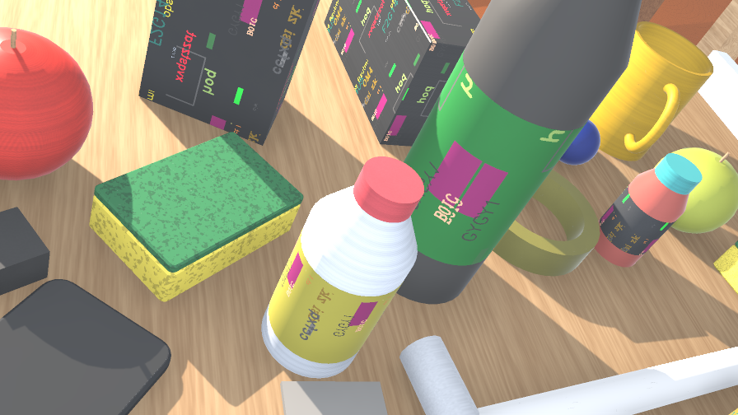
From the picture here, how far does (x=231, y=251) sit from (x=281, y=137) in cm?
13.7

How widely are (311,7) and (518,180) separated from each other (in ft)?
0.533

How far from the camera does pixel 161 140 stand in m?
0.469

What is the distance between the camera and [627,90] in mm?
639

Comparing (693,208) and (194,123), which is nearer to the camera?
(194,123)

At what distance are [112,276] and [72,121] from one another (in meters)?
0.085

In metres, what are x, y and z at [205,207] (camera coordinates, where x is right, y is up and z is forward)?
(-0.091, 0.000, 0.398)

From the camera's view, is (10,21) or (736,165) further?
(736,165)

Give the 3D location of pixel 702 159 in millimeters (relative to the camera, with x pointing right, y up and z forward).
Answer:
(276, 40, 588)

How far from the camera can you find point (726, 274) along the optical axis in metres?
0.597

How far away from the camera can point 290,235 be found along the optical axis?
1.481 ft

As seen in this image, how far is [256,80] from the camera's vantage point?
46.7 centimetres

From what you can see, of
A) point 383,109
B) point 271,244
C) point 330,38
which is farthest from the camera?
point 330,38

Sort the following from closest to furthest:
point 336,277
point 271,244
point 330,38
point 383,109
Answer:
1. point 336,277
2. point 271,244
3. point 383,109
4. point 330,38

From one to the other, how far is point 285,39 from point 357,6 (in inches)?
6.52

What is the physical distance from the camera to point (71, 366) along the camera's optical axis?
33.2cm

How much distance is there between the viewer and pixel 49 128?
14.39 inches

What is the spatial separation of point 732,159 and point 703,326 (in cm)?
29.9

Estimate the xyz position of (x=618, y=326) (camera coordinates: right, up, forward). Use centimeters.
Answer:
(17.8, -8.5, 50.8)

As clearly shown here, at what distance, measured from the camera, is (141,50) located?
526 millimetres

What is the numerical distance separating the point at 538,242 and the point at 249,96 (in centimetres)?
22.3

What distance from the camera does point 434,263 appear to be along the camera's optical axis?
42.7cm
